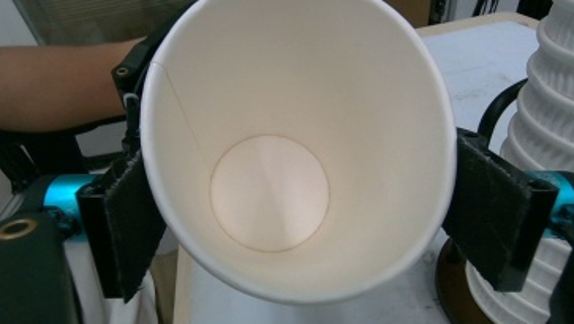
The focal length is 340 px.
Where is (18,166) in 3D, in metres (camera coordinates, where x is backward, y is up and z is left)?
(-1.395, -0.020, 1.138)

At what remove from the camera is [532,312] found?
169 mm

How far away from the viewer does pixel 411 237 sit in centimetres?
8.3

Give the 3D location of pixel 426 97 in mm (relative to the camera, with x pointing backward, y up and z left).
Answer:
(-89, 16, -35)

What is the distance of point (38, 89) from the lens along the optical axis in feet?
1.110

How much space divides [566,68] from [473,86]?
0.334m

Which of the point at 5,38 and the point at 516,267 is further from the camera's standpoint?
the point at 5,38

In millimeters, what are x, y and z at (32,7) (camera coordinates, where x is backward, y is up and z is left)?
(-2028, 951, 1561)

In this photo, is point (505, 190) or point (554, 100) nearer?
point (505, 190)

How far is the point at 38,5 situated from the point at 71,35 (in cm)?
24.7

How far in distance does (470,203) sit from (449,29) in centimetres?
58.6

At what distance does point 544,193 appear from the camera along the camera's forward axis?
2.65 inches

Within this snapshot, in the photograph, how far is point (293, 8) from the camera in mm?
89

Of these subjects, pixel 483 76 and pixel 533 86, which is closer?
pixel 533 86

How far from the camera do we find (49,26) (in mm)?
2140

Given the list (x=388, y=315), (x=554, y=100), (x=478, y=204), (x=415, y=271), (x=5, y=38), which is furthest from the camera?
(x=5, y=38)

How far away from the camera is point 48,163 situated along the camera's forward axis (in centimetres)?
41.7

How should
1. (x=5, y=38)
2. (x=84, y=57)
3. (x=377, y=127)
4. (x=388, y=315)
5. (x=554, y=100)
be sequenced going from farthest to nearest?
(x=5, y=38), (x=84, y=57), (x=388, y=315), (x=554, y=100), (x=377, y=127)

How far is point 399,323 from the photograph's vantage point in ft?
0.695

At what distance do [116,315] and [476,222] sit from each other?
31.5cm

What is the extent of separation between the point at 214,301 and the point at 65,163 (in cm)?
31.3

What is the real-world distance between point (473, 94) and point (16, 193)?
5.583ft

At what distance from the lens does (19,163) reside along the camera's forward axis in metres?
1.402
